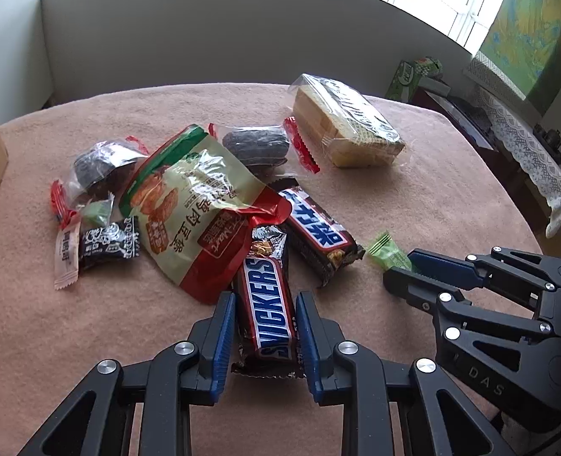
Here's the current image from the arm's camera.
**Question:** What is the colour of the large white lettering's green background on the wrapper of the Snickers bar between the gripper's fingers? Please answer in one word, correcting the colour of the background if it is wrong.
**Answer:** Blue

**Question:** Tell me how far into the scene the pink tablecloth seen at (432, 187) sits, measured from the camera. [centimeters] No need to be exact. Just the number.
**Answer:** 24

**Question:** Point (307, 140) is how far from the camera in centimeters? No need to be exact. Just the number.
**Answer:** 23

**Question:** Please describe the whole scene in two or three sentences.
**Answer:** Several individually wrapped snacks, including a Snickers bar and a red, green and cream packet, lie on a surface covered in pinkish fabric. The two dark fingers of a gripper extend from the bottom edge on either side of the Snickers bar, and another black gripper marked "DAS" reaches in from the right. Behind the surface are a plain grey wall and, at the upper right, part of a bright window and a green patterned item.

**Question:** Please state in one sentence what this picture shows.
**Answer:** The picture shows a black robotic gripper positioned around a Snickers bar on a pinkish surface, with other packaged snacks nearby and a second robotic gripper at the right.

